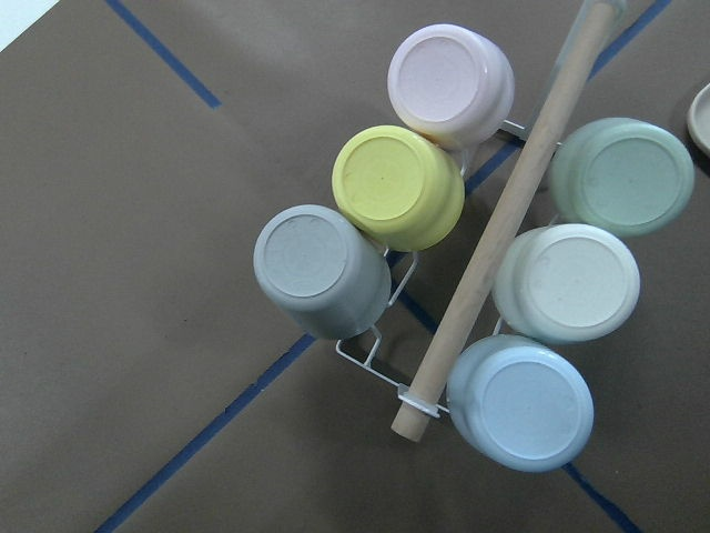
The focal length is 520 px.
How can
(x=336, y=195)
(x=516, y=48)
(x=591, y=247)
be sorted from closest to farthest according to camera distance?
(x=591, y=247), (x=336, y=195), (x=516, y=48)

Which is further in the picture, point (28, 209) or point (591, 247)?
point (28, 209)

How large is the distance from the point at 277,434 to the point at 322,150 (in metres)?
0.236

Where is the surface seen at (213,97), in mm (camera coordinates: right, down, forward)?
(-126, -153, 458)

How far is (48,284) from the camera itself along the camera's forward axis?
17.40 inches

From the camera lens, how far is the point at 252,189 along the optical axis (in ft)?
1.445

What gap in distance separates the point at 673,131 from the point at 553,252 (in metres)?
0.249

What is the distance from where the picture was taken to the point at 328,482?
0.395m

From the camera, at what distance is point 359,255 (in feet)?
0.876

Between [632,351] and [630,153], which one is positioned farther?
[632,351]

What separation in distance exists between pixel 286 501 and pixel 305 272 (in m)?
0.221

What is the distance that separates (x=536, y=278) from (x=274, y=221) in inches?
5.38

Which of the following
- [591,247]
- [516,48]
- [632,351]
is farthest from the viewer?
[516,48]

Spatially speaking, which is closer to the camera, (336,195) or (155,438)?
(336,195)

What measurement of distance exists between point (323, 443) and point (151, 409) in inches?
5.61

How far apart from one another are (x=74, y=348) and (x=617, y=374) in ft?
1.427

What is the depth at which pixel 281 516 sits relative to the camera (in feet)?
1.294

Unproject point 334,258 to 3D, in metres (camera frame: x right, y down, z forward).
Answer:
(-0.011, -0.006, 0.264)

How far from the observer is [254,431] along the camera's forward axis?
407 millimetres

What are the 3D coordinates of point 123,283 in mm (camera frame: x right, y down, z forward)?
(-196, 12, 436)

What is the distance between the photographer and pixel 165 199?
44.6 cm

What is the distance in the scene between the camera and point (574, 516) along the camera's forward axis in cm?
37.6

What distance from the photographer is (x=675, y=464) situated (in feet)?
1.234
